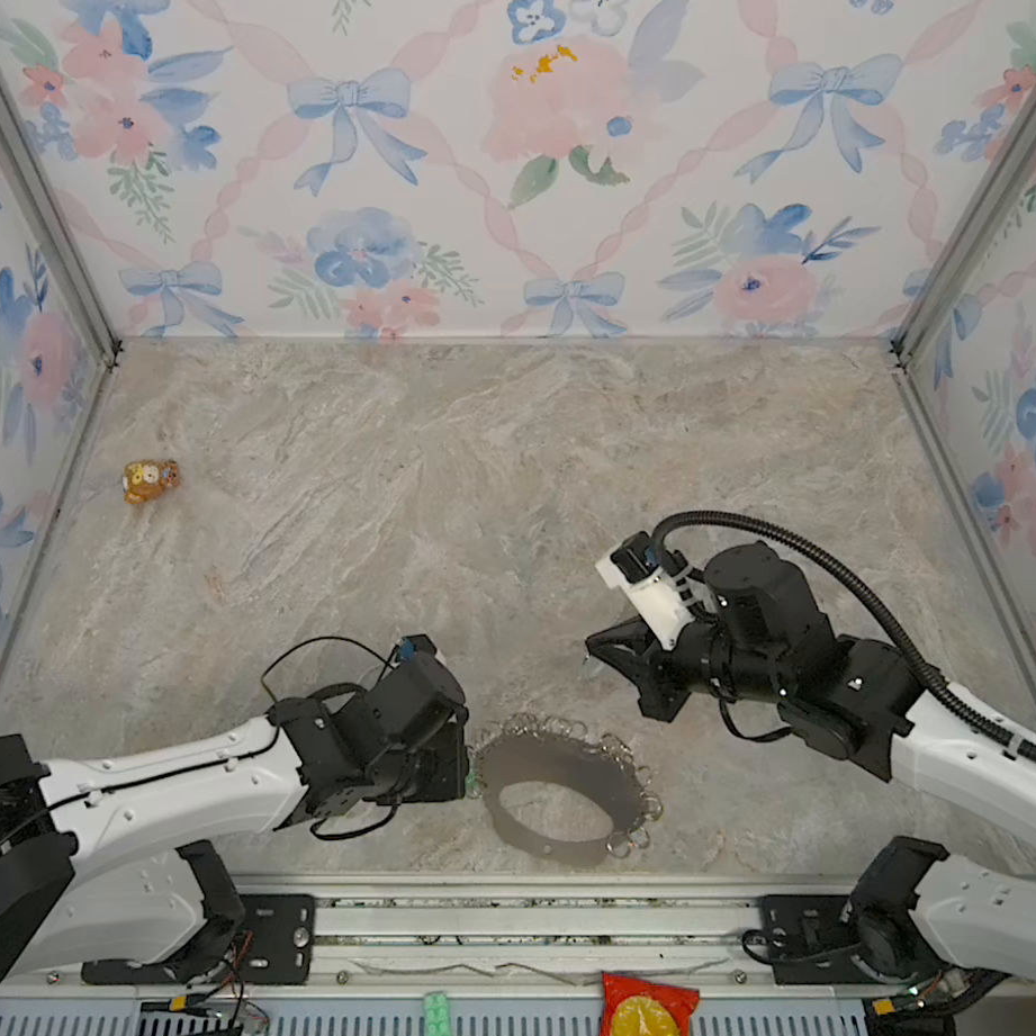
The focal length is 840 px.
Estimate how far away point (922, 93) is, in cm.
97.4
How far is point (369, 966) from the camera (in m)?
0.745
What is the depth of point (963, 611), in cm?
97.4
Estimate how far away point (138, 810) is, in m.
0.488
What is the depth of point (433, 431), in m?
1.134
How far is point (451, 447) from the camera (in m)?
1.120
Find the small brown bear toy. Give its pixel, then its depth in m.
(142, 480), 1.040 m
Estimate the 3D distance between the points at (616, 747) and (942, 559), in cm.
47.6
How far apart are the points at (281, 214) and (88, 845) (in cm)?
82.6
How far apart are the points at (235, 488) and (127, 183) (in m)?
0.410
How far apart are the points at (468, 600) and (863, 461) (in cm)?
55.8
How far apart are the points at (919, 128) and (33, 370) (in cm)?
114.5
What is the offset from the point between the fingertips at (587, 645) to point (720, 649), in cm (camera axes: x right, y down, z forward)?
8.8, -2.6, -11.6
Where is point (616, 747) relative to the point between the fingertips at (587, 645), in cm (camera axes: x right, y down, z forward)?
4.2, 12.6, 8.0
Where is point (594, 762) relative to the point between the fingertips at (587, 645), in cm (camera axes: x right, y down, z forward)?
1.9, 14.0, 7.7
